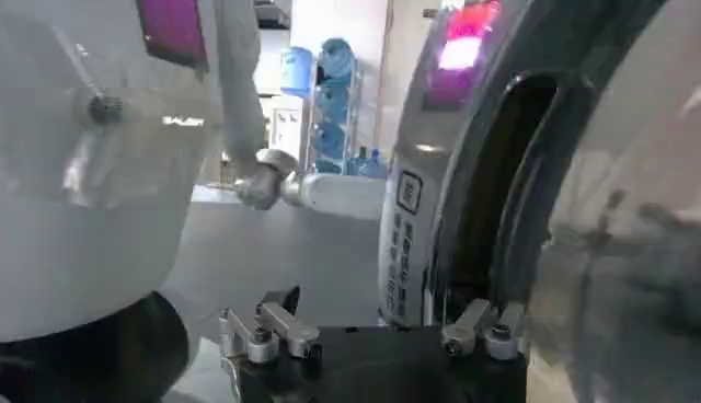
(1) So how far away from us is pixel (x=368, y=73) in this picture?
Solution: It's about 1.471 m away.
